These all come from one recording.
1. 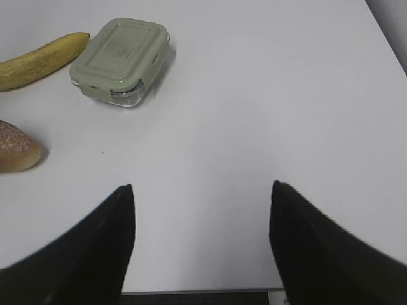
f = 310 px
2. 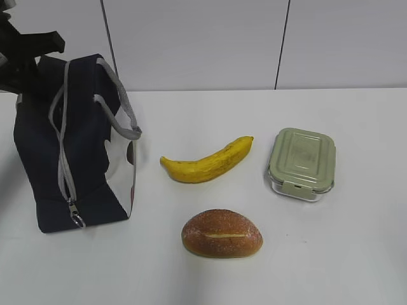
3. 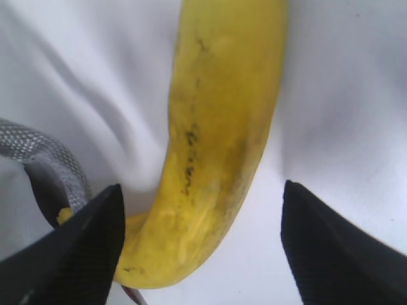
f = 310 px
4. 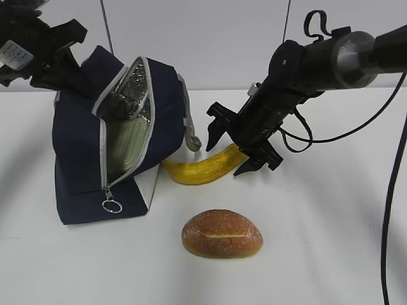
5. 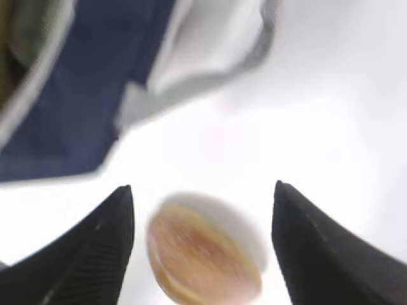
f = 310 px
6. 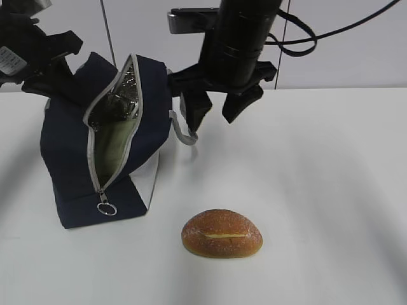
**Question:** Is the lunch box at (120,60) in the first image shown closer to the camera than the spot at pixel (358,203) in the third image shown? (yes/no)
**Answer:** No.

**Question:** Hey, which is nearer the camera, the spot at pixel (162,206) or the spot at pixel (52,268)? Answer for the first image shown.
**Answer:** The spot at pixel (52,268).

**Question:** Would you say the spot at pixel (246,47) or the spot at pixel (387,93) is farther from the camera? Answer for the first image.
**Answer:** The spot at pixel (246,47).

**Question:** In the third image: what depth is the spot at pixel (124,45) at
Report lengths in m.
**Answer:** 0.146 m.

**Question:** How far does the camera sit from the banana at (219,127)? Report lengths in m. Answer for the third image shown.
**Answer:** 0.104 m.

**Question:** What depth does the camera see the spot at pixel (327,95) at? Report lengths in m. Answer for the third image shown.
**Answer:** 0.119 m.

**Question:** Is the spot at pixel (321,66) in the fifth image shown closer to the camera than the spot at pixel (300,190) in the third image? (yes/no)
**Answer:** No.

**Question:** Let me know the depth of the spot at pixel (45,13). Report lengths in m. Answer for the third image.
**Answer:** 0.157 m.

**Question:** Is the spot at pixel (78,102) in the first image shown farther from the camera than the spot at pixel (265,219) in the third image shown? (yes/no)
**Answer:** Yes.

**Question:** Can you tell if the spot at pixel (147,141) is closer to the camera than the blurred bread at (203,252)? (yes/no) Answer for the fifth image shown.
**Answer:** No.

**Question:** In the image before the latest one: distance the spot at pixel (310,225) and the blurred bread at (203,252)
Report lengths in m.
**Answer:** 0.184 m.

